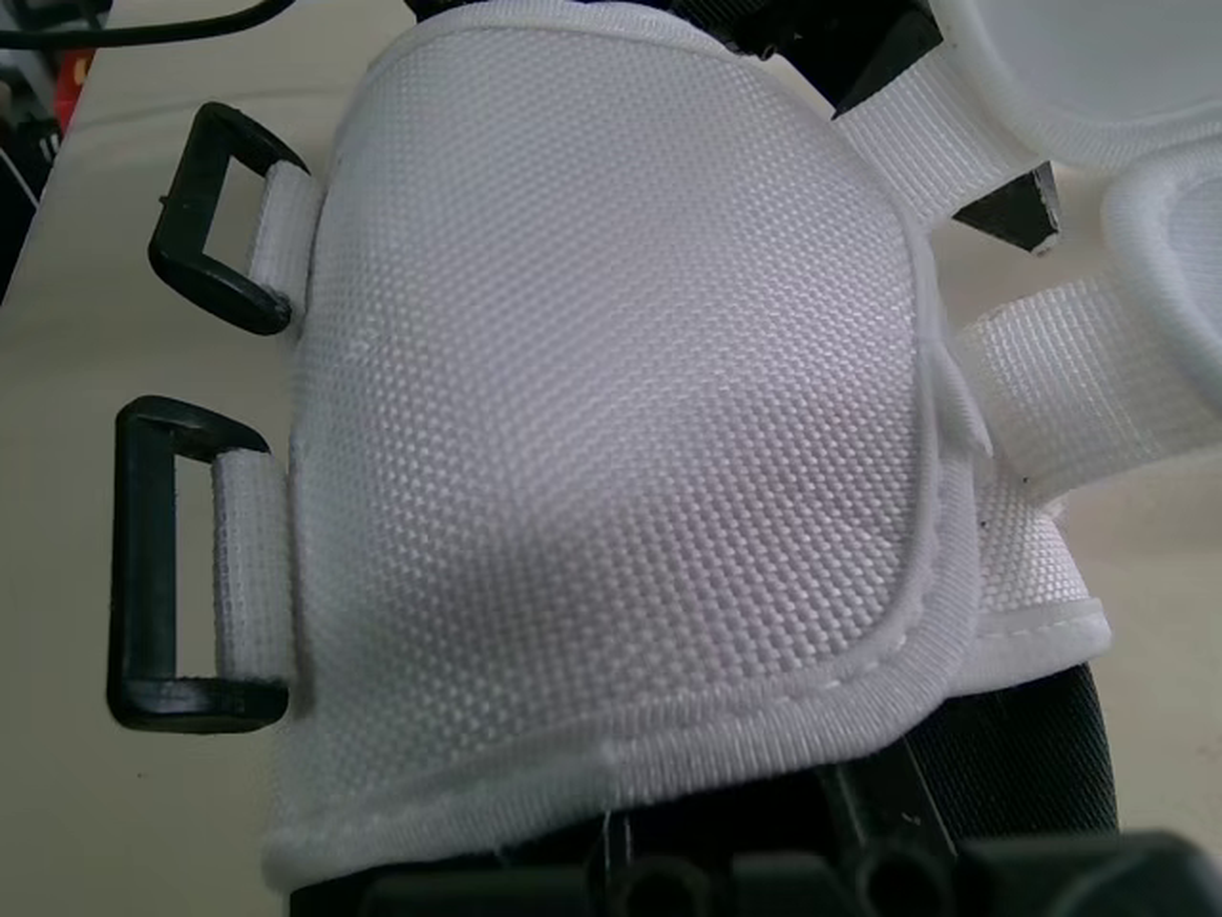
Operator: Length of the white woven strap near (252, 591)? Use a full sentence.
Robot: The span of the white woven strap near (252, 591) along its longest direction is 2.7 cm.
Operator: What's the depth of the white woven strap near (252, 591) in this frame? Use a full sentence.
Robot: From the viewpoint of this photo, the white woven strap near (252, 591) is 8.4 cm away.
